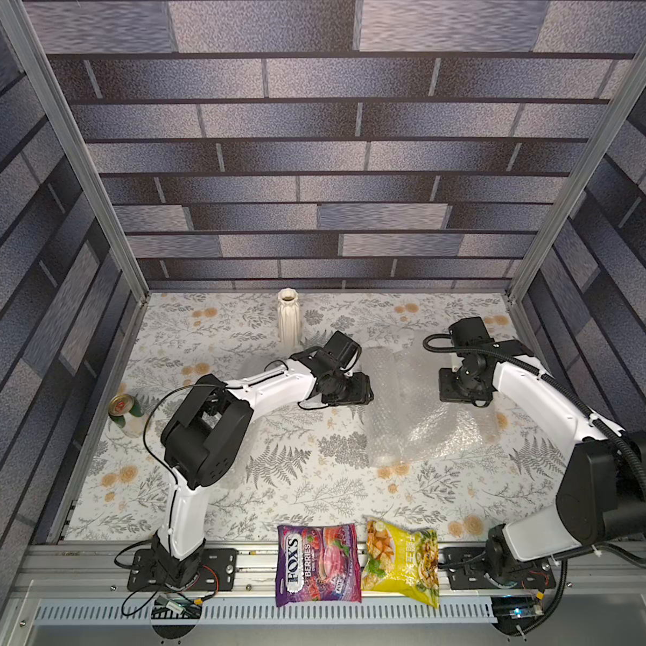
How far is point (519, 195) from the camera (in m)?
1.029
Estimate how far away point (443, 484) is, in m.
0.865
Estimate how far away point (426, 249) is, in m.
1.165
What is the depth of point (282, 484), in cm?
86.3
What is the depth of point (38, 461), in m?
0.803
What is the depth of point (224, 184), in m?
0.999
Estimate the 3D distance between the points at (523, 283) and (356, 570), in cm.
96.4
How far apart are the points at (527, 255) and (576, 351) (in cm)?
32.2
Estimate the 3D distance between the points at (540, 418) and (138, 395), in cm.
89.0
